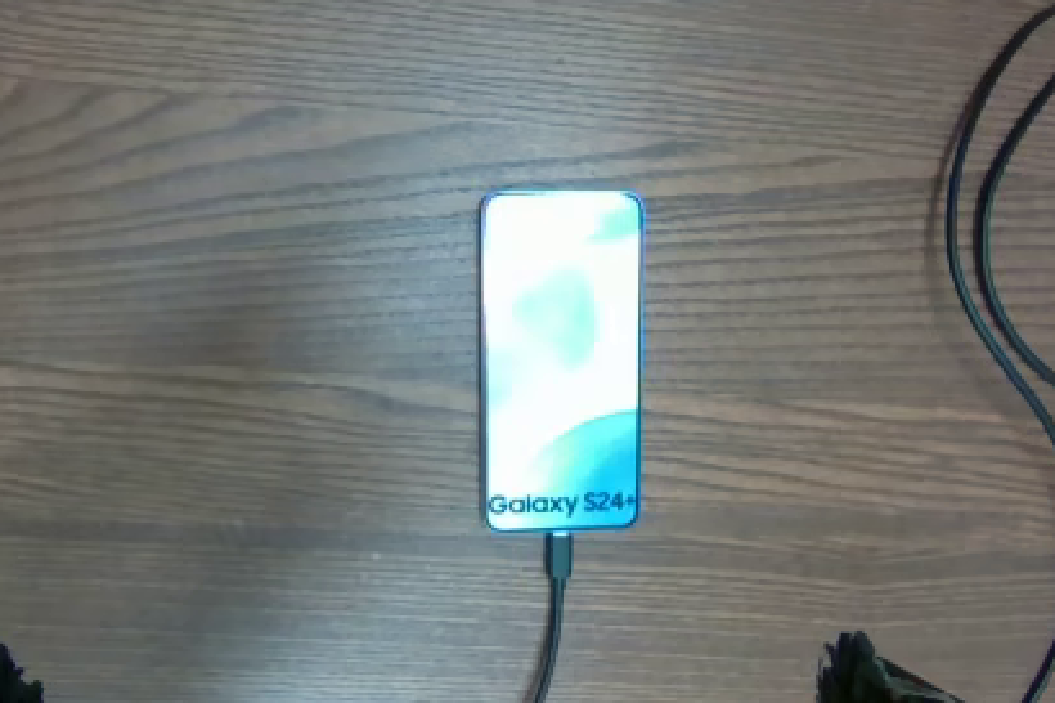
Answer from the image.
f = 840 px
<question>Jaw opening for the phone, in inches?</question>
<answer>3</answer>
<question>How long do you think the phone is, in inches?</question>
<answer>6</answer>
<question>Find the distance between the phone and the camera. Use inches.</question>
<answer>15</answer>
